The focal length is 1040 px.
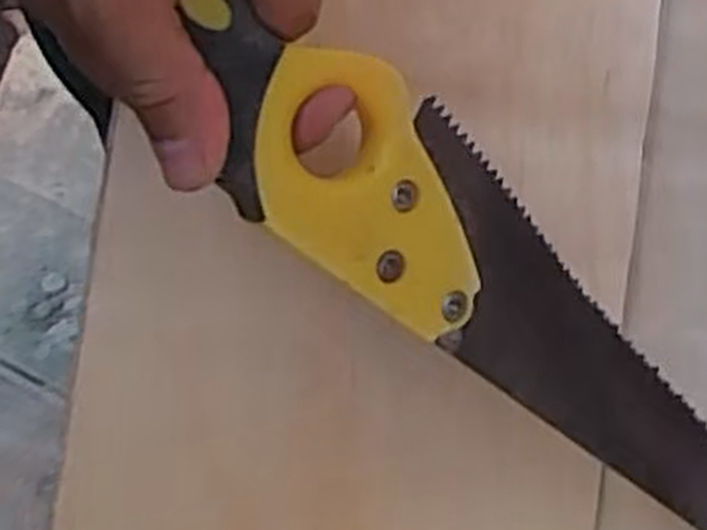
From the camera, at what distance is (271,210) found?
0.29 metres

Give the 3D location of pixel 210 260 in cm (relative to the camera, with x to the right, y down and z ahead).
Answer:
(-4.8, -0.3, 37.7)

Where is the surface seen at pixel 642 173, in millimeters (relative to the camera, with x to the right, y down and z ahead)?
(138, -43, 480)

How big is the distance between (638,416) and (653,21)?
0.21 m

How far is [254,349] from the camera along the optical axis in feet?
1.28

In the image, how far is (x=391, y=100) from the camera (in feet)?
0.98

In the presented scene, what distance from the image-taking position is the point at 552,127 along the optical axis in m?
0.45

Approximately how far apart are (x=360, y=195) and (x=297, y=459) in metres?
0.14

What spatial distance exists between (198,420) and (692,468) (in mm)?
176

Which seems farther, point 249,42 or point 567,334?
point 567,334

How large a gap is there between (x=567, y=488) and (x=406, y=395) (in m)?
0.11

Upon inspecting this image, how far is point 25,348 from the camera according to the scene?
989 mm

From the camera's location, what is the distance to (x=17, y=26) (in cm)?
114.2

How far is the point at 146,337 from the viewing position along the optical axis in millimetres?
369

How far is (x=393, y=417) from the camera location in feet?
1.38

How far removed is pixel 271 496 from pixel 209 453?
1.23 inches

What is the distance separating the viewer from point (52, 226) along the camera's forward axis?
3.412 ft

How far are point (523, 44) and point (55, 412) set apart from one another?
2.121 ft

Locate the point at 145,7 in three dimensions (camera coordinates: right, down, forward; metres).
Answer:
(-0.048, -0.062, 0.250)
